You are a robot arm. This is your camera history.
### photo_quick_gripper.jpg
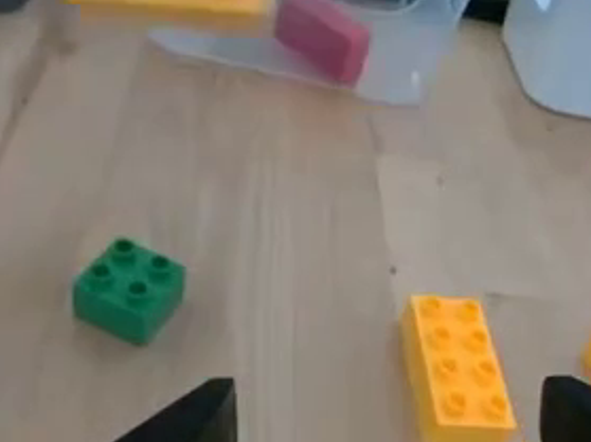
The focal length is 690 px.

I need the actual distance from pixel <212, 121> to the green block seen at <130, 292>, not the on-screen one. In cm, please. 14.1
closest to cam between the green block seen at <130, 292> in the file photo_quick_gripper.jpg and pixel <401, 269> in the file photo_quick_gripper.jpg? green block seen at <130, 292> in the file photo_quick_gripper.jpg
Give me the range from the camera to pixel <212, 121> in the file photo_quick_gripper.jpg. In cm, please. 36.4
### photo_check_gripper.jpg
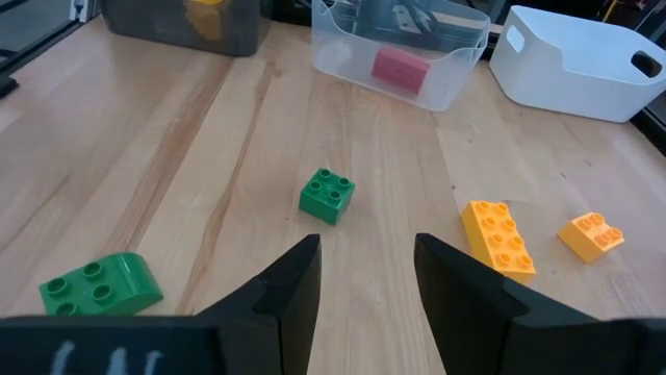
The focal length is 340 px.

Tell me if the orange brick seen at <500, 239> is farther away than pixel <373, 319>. Yes
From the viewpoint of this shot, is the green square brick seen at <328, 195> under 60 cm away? Yes
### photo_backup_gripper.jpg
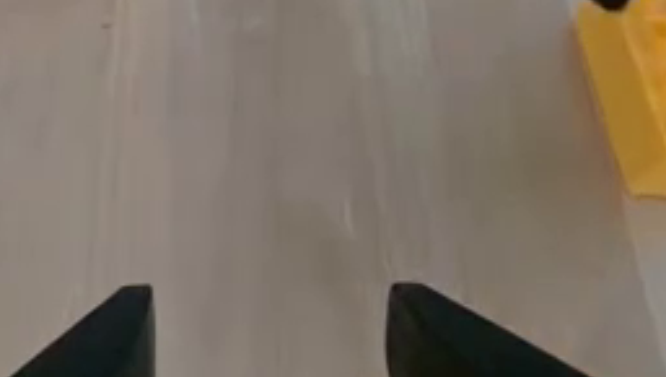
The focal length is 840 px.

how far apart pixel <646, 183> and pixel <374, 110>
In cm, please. 6.9
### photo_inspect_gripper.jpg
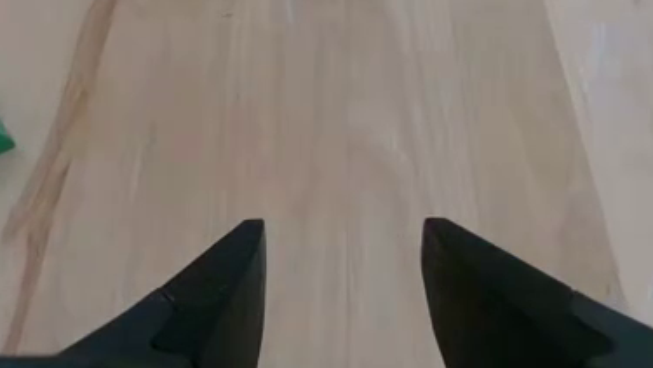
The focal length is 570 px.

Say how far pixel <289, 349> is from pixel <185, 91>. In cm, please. 9.2
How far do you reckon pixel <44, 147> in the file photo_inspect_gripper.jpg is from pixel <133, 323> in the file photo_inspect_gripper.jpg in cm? 12.6
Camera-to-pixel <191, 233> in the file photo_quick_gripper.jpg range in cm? 29.9
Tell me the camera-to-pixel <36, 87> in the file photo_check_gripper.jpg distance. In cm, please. 28.5
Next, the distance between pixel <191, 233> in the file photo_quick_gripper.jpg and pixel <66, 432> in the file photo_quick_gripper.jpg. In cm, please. 10.6
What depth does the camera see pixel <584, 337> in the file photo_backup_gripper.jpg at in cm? 20.1
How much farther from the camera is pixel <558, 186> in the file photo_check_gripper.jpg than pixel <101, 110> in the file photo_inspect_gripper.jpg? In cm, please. 13.7
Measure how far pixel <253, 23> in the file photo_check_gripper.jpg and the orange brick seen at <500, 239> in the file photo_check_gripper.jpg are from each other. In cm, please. 31.7
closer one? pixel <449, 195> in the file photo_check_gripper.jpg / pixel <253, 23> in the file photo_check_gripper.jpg pixel <449, 195> in the file photo_check_gripper.jpg
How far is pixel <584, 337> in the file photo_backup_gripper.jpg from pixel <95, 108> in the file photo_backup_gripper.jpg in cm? 12.4
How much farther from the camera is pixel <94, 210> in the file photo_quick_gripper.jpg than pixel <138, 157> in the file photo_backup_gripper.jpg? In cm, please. 10.5
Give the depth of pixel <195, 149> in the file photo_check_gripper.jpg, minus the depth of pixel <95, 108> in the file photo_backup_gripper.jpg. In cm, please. 6.9
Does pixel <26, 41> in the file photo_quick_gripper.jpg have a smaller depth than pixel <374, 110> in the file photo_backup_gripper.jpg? No
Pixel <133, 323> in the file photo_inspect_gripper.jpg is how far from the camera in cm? 6.6
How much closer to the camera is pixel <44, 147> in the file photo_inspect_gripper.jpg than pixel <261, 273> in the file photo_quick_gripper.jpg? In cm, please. 11.9
